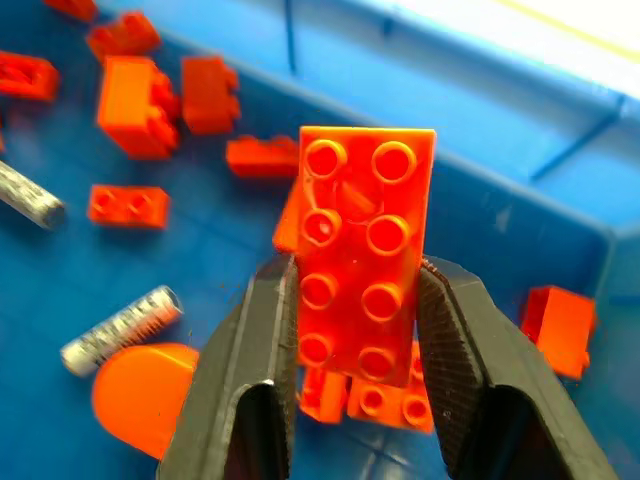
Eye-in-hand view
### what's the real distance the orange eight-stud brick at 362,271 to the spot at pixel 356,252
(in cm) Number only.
0.5

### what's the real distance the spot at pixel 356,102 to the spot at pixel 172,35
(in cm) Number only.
9.4

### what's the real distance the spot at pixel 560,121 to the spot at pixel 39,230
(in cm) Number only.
22.1

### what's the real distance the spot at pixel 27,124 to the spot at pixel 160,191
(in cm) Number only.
8.1

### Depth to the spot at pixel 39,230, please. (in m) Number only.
0.181

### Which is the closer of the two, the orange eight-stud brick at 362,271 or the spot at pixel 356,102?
orange eight-stud brick at 362,271

